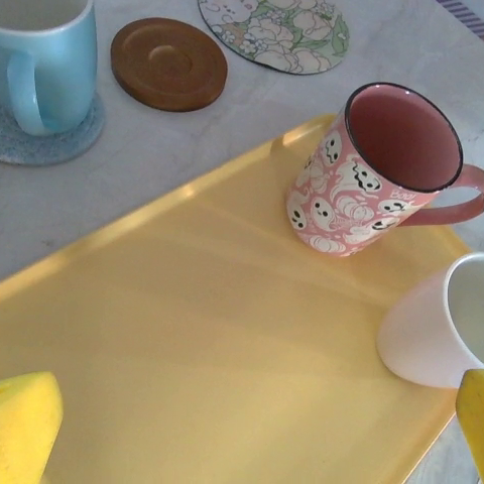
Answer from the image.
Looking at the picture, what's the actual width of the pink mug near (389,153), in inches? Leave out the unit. 5.0
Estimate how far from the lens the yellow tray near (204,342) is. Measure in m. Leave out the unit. 0.284
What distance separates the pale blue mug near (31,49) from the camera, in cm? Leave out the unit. 22.6
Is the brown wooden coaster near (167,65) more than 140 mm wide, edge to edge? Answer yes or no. no
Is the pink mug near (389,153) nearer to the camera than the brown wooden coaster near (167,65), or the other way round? pink mug
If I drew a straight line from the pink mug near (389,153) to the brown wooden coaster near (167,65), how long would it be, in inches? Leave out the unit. 8.7
